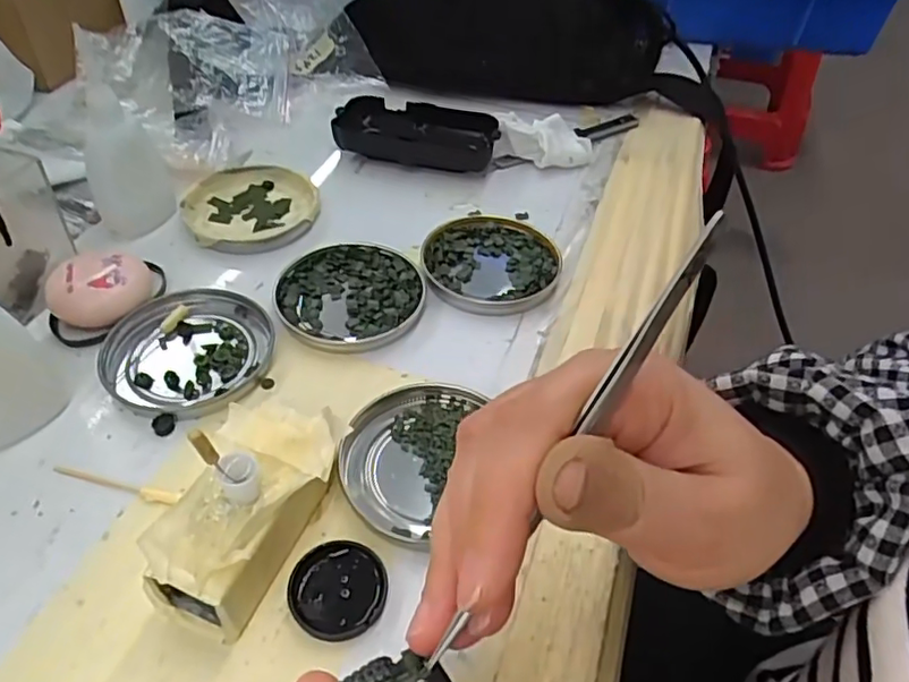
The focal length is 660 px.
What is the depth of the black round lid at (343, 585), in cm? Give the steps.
Edge pixels: (336, 540), (336, 642)
True size ~ 3.8 cm
Apparent size = 642 - 540 = 102 px
Distance = focal length * true size / apparent size = 660 * 3.8 / 102 = 24.6 cm
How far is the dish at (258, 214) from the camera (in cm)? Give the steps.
Edge pixels: (181, 216), (320, 199)
True size ~ 8.7 cm
Apparent size = sqrt((320 - 181)**2 + (216 - 199)**2) = 140 px
Distance = focal length * true size / apparent size = 660 * 8.7 / 140 = 41.0 cm
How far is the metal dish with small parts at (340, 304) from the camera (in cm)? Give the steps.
Edge pixels: (273, 297), (425, 297)
True size ~ 8.2 cm
Apparent size = 425 - 273 = 152 px
Distance = focal length * true size / apparent size = 660 * 8.2 / 152 = 35.6 cm
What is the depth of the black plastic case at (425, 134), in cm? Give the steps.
Edge pixels: (331, 122), (494, 143)
True size ~ 11.5 cm
Apparent size = sqrt((494 - 331)**2 + (143 - 122)**2) = 164 px
Distance = focal length * true size / apparent size = 660 * 11.5 / 164 = 46.3 cm
